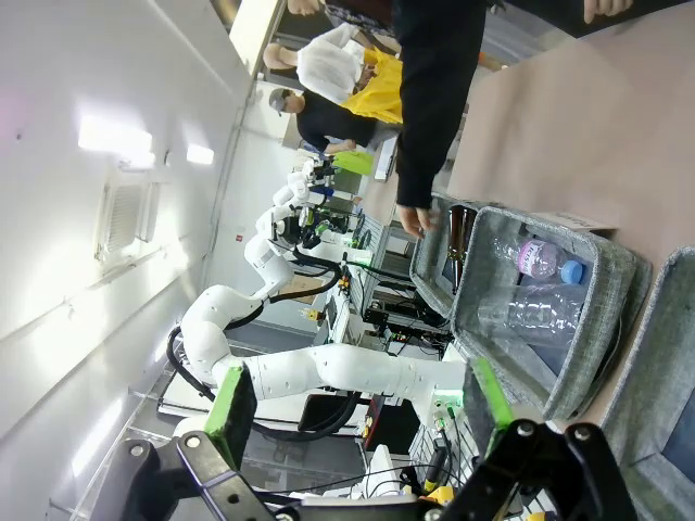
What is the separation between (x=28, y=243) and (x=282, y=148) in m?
4.14

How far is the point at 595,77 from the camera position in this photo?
19.19 inches

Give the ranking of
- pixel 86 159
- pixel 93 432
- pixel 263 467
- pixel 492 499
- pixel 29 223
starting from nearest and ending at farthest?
pixel 492 499, pixel 29 223, pixel 86 159, pixel 93 432, pixel 263 467

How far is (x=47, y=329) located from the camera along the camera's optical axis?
6.335ft

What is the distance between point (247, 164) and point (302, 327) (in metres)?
2.57

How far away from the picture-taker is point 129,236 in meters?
2.97

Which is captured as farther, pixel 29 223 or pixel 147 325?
pixel 147 325

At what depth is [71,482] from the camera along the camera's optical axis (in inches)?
86.45

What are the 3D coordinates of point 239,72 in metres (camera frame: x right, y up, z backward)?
(-1.498, 2.693, -4.814)

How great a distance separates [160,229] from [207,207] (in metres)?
1.45

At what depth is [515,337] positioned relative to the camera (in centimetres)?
59.2

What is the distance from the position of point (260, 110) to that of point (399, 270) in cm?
401.2

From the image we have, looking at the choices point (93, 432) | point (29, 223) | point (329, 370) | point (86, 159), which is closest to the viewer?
point (329, 370)

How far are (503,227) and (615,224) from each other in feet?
0.67

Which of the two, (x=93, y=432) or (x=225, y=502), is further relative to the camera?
(x=93, y=432)

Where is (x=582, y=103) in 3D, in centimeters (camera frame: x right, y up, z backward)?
(38.0, 26.6, -51.9)

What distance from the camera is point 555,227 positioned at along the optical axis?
410 millimetres

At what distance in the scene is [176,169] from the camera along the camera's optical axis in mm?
3687

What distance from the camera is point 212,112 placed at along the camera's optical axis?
4.29m

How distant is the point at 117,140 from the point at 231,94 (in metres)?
2.80

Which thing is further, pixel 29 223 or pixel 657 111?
pixel 29 223

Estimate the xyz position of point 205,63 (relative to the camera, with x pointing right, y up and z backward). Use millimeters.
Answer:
(-1527, 2189, -3629)

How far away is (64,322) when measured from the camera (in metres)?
2.13
